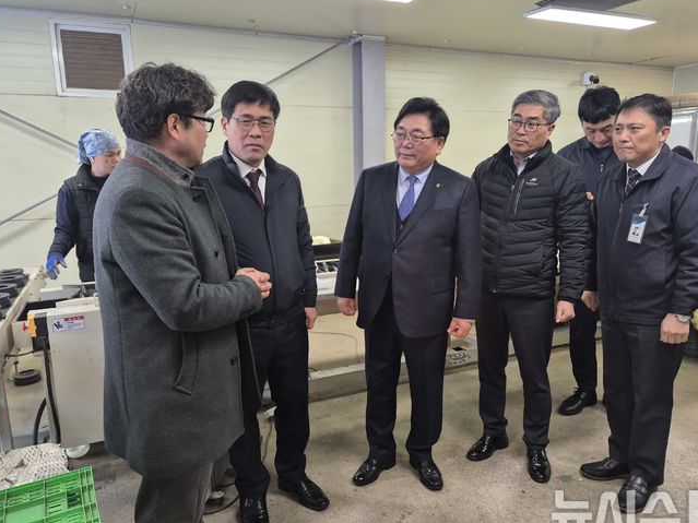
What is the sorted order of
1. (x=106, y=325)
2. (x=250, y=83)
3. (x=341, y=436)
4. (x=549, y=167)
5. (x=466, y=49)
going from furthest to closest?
(x=466, y=49), (x=341, y=436), (x=549, y=167), (x=250, y=83), (x=106, y=325)

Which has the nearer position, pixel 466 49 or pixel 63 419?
pixel 63 419

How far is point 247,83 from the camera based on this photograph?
1.79 metres

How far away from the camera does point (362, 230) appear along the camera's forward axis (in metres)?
2.25

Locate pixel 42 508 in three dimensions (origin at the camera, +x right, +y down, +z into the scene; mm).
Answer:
(-892, 717, 1421)

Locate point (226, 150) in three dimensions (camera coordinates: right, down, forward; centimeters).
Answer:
(-46, -42, 185)

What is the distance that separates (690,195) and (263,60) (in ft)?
13.7

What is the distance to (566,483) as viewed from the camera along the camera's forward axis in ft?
7.47

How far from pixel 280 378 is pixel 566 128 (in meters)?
6.34

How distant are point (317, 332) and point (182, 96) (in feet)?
12.1

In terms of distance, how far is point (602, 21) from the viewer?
4741 millimetres

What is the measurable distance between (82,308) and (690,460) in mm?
3023

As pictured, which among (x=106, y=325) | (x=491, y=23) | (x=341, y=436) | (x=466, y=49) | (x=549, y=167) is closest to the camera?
(x=106, y=325)

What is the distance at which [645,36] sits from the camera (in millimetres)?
5453

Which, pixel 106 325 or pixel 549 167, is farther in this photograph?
pixel 549 167

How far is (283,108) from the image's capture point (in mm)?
5169

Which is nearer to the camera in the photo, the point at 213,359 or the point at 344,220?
the point at 213,359

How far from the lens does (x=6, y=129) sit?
4.07m

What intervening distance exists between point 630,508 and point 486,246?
1255 millimetres

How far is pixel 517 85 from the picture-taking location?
20.9ft

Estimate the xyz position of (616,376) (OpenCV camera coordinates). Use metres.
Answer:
(1.20, 0.51, 2.19)

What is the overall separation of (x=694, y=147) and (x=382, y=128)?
3905mm

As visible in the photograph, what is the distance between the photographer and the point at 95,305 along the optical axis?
2.27 m
